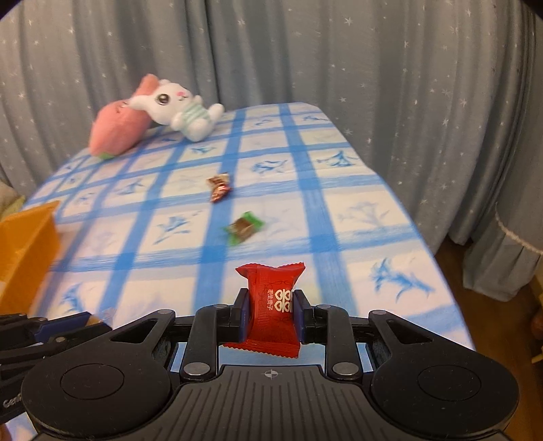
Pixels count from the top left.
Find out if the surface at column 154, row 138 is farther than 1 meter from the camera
no

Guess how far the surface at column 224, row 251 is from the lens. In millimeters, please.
267 millimeters

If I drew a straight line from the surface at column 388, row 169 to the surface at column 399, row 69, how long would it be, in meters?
0.424 meters

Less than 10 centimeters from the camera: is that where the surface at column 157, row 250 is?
no

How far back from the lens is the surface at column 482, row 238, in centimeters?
90.1 centimeters

